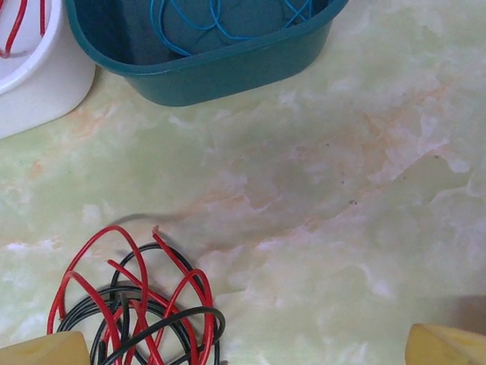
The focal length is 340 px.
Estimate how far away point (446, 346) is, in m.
0.076
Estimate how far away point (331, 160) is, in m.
0.227
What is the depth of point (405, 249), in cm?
21.2
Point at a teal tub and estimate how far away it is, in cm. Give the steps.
Pixel: (221, 70)
Edges: (86, 53), (319, 53)
Size in the image = 319 − 86 = 233 px
True size ≈ 14.0 cm
Distance = focal length × true size / size in the image = 340 × 14.0 / 233 = 20.4 cm
